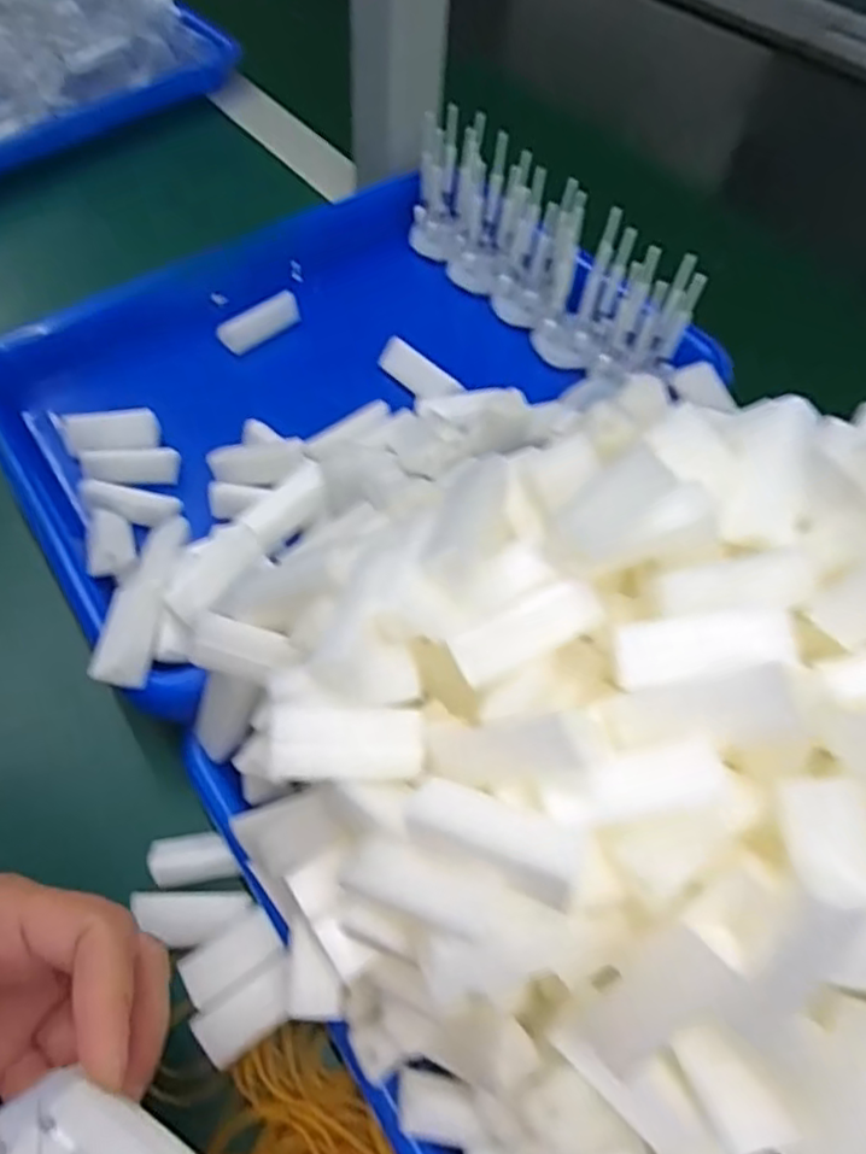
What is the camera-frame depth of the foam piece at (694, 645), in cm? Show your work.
Opposite edges: (614, 661), (792, 631)
True size across the line of sight ≈ 5.0 cm
Apparent size = √((792 - 614)² + (661 - 631)²) = 181 px
Focal length ≈ 770 px
Distance = focal length · true size / apparent size = 770 · 5.0 / 181 = 21.3 cm
